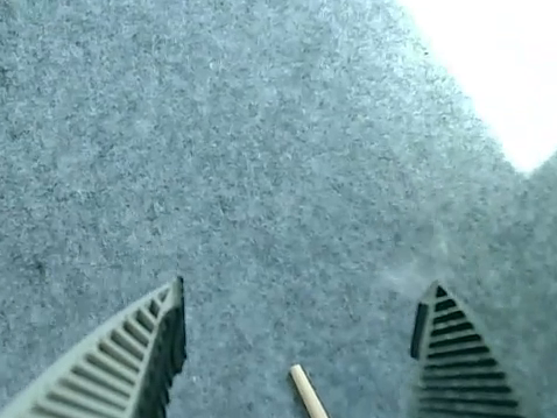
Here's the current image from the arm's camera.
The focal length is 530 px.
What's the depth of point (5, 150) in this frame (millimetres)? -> 254 mm
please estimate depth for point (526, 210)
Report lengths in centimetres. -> 23.1 cm
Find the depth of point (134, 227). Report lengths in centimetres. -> 23.8 cm
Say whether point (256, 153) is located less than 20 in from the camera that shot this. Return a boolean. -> True
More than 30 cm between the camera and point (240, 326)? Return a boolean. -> False
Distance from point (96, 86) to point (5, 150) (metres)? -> 0.058 m
